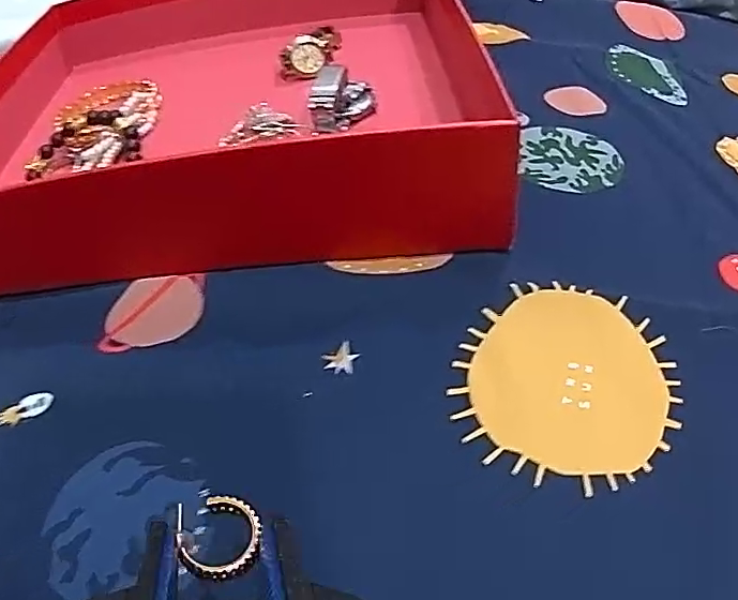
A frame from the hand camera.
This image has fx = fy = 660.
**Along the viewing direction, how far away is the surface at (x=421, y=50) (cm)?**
35.0 centimetres

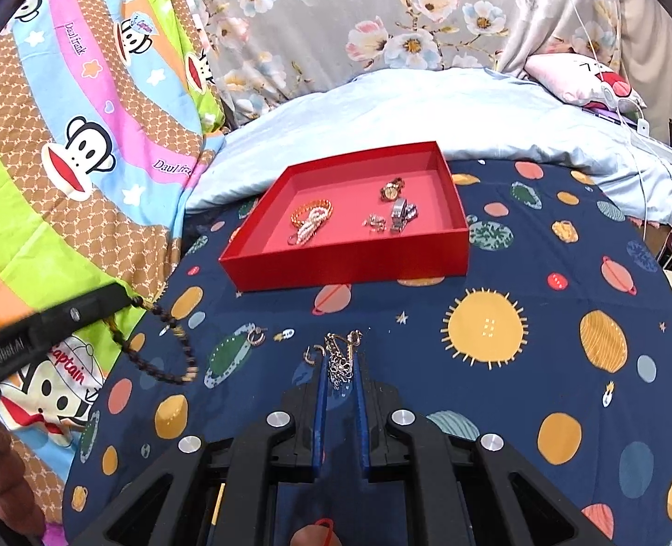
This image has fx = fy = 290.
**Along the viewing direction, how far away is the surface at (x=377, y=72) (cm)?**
94.4 centimetres

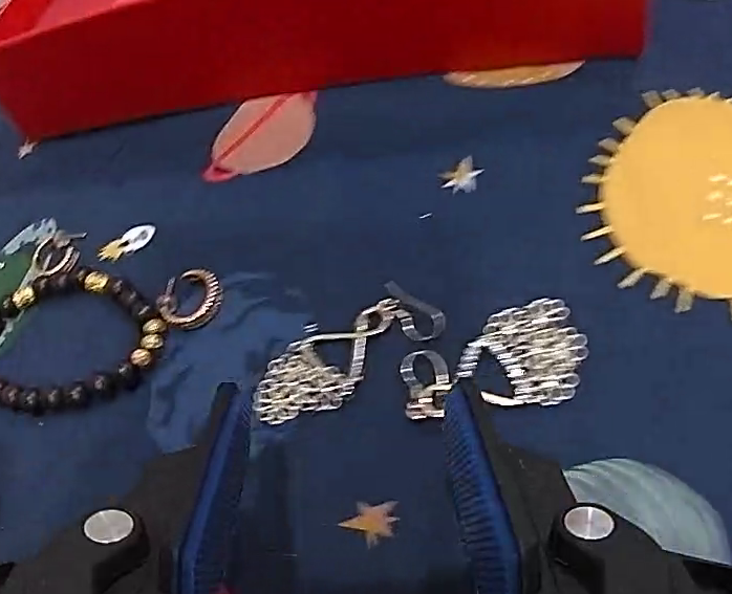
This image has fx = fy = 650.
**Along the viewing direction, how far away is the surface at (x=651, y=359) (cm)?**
13.4 centimetres

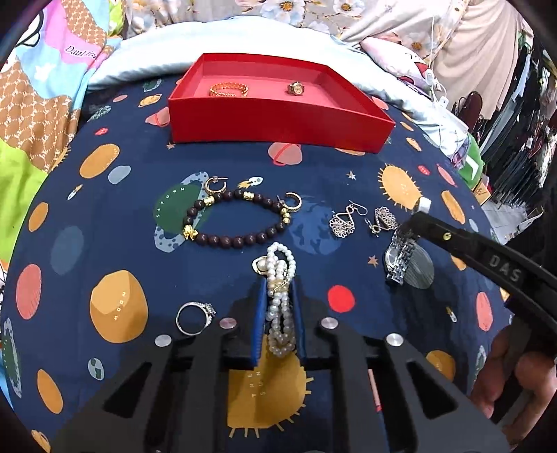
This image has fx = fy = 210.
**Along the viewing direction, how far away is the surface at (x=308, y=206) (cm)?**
17.2 centimetres

